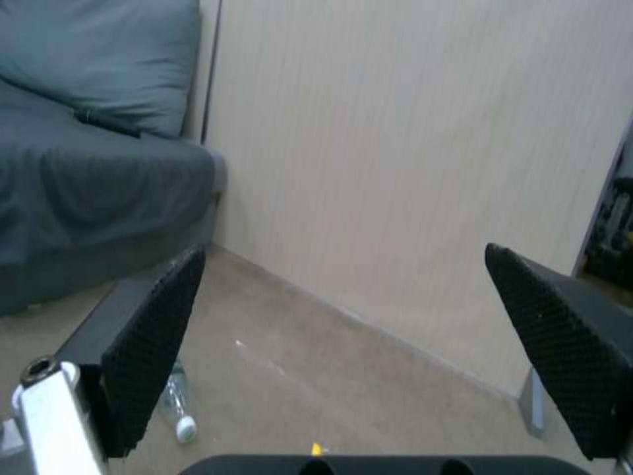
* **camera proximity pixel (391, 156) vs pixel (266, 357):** pixel (266, 357)
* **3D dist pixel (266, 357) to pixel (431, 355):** 0.593 m
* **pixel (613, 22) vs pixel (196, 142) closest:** pixel (613, 22)
